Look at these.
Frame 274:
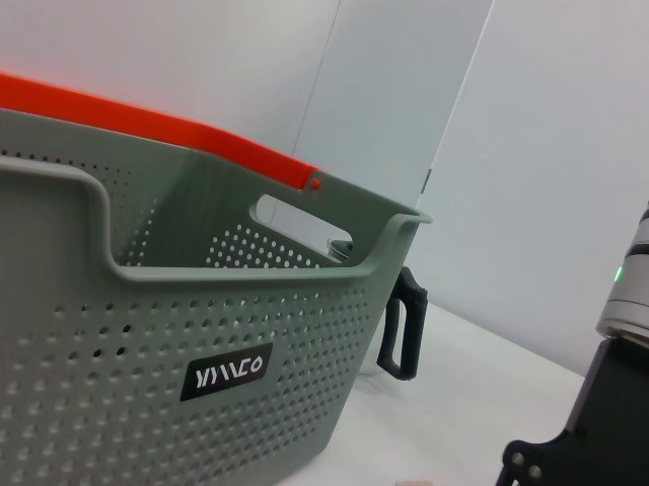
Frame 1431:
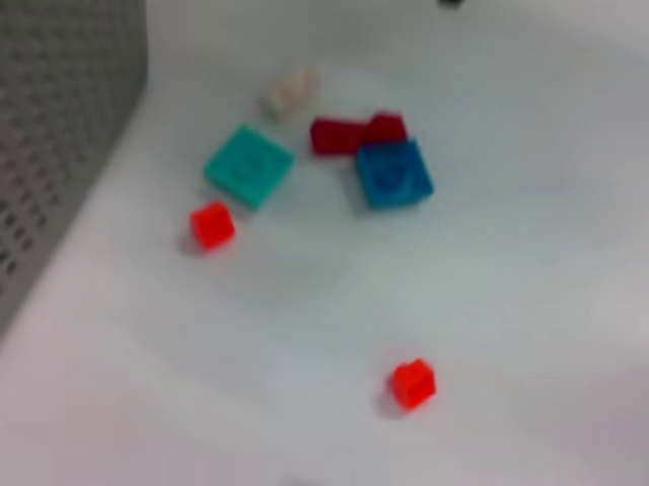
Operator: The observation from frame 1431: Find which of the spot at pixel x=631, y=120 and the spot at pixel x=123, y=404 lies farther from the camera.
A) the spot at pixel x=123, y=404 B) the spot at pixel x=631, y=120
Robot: B) the spot at pixel x=631, y=120
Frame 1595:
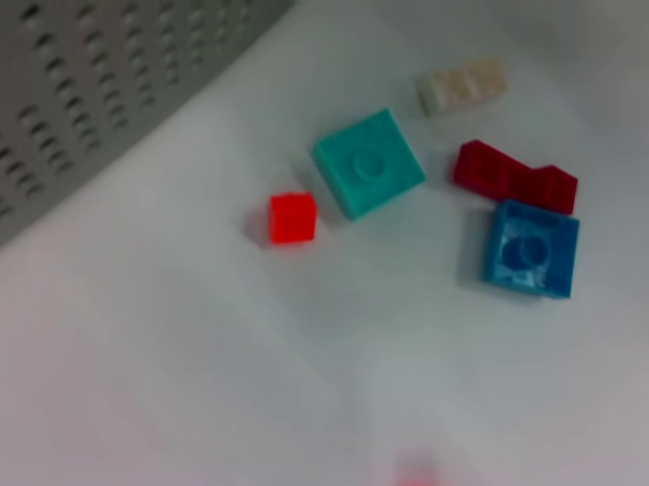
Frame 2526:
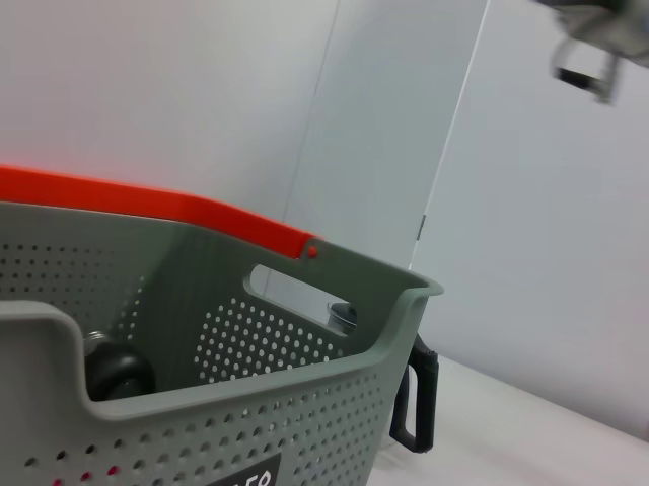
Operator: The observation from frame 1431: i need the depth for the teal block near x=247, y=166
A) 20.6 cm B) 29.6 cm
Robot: B) 29.6 cm
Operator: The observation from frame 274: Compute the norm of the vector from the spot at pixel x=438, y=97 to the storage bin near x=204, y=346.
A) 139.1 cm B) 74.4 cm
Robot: B) 74.4 cm
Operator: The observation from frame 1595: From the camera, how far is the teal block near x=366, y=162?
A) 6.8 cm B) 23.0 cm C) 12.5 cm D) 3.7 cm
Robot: B) 23.0 cm
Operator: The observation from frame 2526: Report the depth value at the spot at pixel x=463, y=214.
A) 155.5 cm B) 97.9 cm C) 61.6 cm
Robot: B) 97.9 cm
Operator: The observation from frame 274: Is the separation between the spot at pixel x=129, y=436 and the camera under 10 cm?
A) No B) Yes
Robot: A) No
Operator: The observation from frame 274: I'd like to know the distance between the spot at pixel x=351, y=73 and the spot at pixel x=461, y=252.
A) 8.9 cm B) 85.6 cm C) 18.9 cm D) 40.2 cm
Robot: D) 40.2 cm
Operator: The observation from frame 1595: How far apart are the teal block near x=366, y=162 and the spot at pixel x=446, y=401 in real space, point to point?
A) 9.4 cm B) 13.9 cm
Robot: A) 9.4 cm
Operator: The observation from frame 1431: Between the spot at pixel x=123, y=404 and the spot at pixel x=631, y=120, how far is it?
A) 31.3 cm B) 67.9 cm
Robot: A) 31.3 cm
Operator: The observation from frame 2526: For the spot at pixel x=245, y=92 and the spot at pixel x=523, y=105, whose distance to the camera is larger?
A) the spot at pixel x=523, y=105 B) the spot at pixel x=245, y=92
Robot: A) the spot at pixel x=523, y=105
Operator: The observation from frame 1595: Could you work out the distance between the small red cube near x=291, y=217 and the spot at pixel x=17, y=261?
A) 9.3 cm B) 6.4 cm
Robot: A) 9.3 cm
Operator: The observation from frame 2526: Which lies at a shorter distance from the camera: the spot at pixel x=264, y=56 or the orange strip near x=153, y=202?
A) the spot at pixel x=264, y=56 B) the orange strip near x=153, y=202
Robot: B) the orange strip near x=153, y=202
